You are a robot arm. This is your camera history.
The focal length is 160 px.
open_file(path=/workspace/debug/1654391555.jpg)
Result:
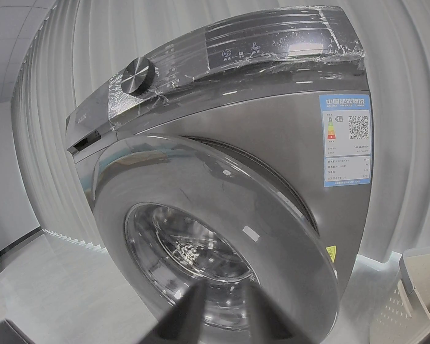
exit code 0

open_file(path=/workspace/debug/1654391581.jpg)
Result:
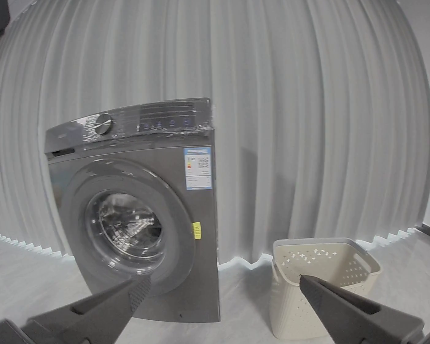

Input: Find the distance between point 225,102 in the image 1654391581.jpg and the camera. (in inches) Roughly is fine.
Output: About 31 in
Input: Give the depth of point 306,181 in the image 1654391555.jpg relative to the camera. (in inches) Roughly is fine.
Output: About 7 in
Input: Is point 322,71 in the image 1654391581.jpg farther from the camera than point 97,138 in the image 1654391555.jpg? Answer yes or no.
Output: Yes
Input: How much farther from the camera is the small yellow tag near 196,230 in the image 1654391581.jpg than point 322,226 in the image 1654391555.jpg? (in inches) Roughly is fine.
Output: 10 in
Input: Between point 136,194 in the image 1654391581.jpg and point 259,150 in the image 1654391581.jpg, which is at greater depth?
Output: Point 259,150 in the image 1654391581.jpg
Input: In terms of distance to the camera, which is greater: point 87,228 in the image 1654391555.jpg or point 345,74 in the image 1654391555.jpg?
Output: Point 87,228 in the image 1654391555.jpg
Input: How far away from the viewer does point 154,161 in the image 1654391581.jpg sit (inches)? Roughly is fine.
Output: About 16 in
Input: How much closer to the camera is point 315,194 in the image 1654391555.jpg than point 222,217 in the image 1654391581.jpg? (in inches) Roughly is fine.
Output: 27 in
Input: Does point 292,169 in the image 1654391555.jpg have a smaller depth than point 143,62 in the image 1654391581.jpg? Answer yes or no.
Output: Yes
